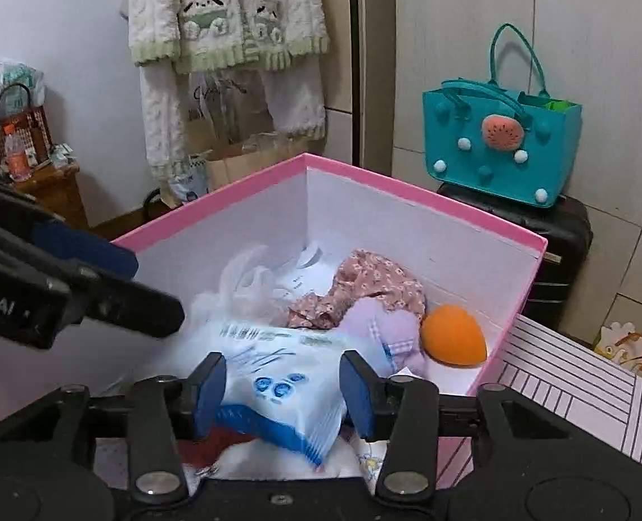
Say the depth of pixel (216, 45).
Pixel (216, 45) sits about 918 mm away.
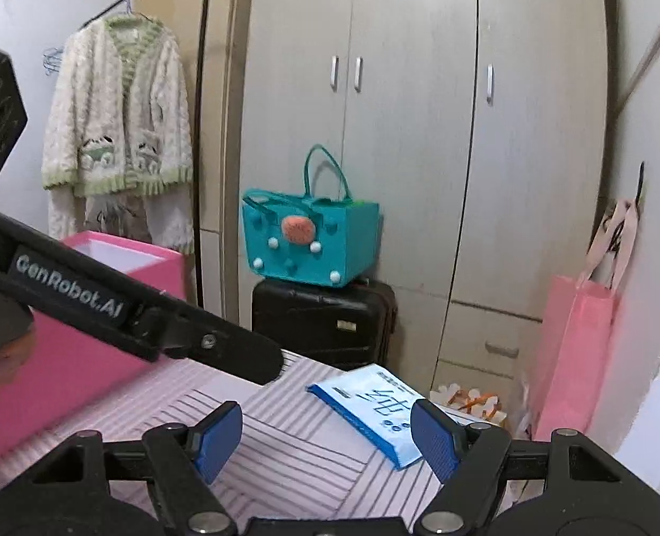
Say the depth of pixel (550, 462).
Pixel (550, 462) sits about 68 mm away.
